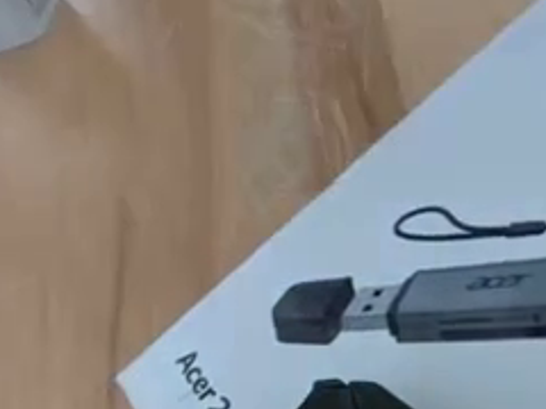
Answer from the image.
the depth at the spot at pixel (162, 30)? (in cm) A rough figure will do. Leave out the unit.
17

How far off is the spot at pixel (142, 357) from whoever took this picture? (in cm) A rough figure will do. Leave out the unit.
12

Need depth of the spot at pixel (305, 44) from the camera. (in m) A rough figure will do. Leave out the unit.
0.15

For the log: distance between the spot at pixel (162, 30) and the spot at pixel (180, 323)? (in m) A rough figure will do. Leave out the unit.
0.08

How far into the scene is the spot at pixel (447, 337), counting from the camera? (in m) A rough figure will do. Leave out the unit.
0.11

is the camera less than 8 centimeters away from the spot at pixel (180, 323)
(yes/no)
No.

